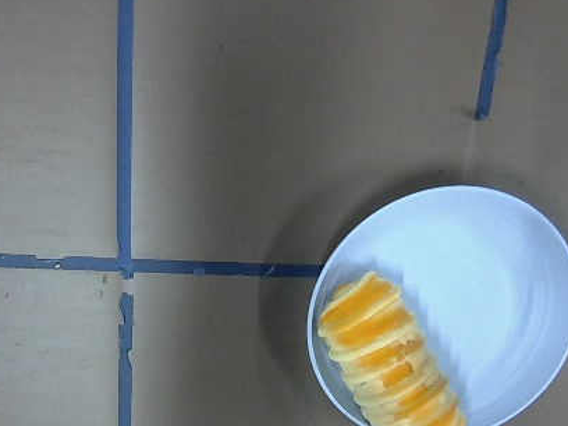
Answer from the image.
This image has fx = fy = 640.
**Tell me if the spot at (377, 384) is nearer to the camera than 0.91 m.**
yep

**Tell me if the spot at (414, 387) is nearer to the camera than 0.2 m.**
nope

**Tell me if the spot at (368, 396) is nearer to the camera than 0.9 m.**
yep

